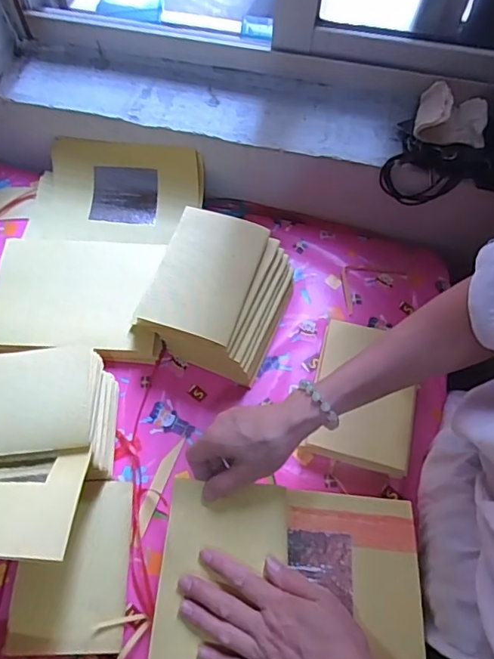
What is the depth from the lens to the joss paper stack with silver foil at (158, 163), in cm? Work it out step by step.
Edges: (38, 189), (203, 202)
True size across the line of sight: about 24.6 cm
Apparent size = sqrt((203 - 38)^2 + (202 - 189)^2) = 166 px
Focal length: about 500 px
Distance from the camera = focal length * true size / apparent size = 500 * 24.6 / 166 = 74.1 cm
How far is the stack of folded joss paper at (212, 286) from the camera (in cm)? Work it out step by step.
Edges: (247, 220), (182, 362)
True size across the line of sight: about 19.5 cm
Apparent size = sqrt((247 - 182)^2 + (362 - 220)^2) = 156 px
Distance from the camera = focal length * true size / apparent size = 500 * 19.5 / 156 = 62.5 cm
